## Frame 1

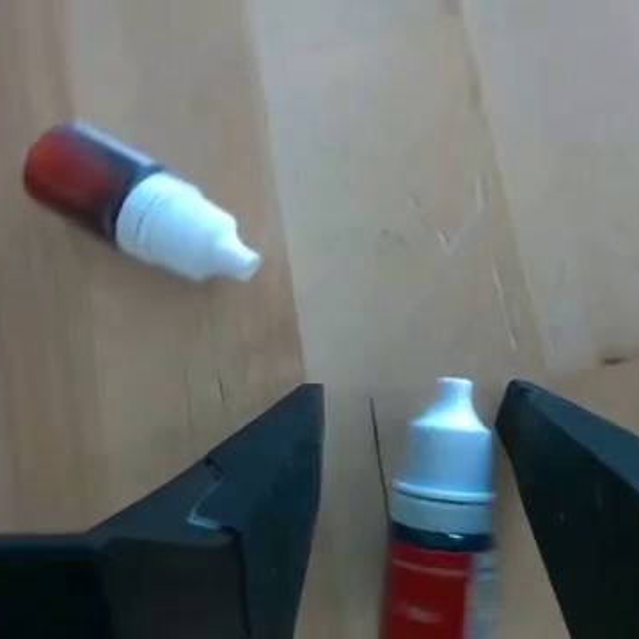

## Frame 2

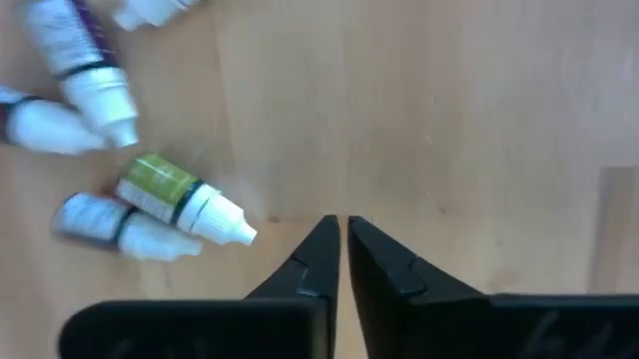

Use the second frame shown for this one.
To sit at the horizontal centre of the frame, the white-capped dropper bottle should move right.
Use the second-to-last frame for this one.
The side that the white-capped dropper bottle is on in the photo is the right.
